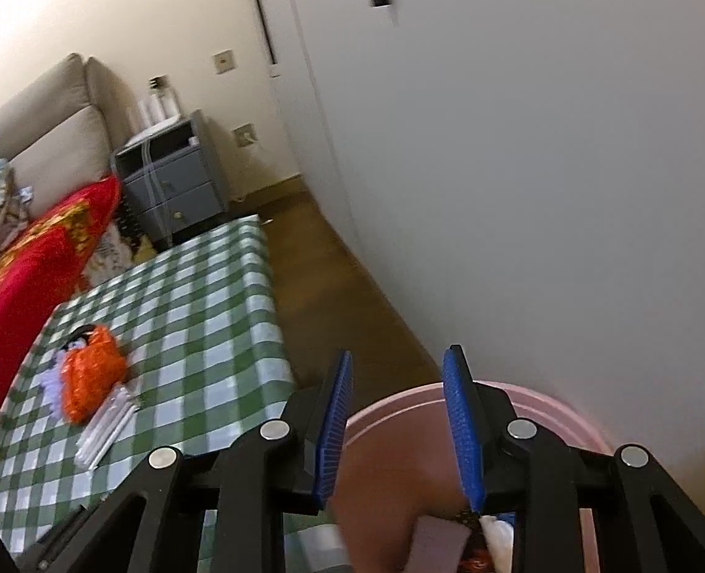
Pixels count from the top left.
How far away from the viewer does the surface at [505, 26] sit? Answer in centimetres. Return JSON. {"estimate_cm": 16}
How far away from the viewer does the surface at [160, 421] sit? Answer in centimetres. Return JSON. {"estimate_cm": 31}
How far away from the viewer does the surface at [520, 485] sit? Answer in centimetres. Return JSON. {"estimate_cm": 6}
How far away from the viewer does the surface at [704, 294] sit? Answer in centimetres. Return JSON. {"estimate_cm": 11}
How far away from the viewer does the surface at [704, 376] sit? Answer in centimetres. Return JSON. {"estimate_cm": 12}
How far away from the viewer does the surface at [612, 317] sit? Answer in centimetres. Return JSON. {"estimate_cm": 18}
